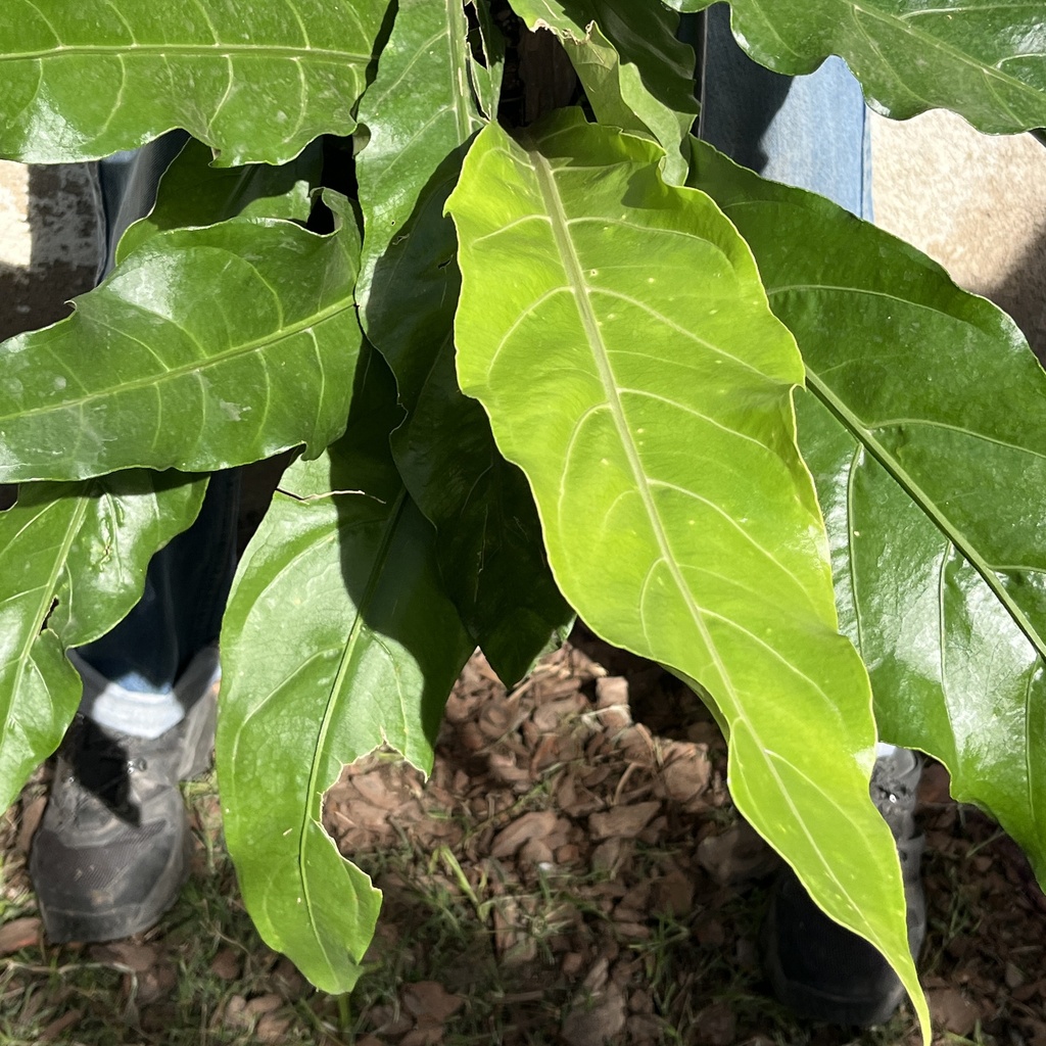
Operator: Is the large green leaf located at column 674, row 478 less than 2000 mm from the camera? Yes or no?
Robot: Yes.
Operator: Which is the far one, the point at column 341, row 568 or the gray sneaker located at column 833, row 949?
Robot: gray sneaker located at column 833, row 949
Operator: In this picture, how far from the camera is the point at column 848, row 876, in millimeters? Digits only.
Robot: 739
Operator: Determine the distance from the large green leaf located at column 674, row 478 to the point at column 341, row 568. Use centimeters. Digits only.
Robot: 24.2
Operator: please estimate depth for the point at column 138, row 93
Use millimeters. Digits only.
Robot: 847
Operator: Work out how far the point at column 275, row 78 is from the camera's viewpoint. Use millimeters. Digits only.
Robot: 872
